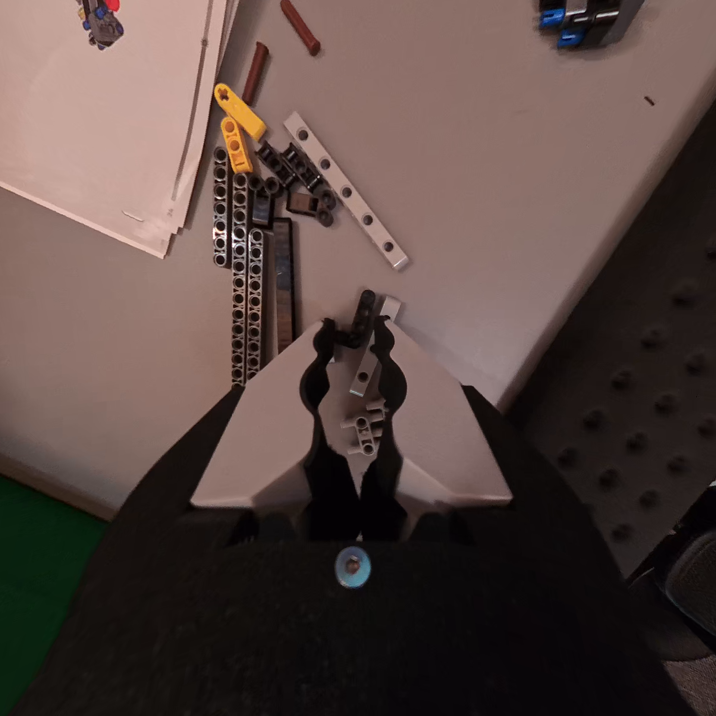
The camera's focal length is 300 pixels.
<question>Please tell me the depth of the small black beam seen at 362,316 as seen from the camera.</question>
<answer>It's about 155 millimeters away.</answer>
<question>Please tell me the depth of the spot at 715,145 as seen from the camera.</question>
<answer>It's about 124 millimeters away.</answer>
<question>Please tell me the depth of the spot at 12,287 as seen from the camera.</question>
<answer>It's about 170 millimeters away.</answer>
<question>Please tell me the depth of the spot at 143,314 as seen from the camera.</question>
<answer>It's about 168 millimeters away.</answer>
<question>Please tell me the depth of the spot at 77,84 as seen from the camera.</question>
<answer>It's about 146 millimeters away.</answer>
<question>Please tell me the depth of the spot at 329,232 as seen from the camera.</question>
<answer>It's about 154 millimeters away.</answer>
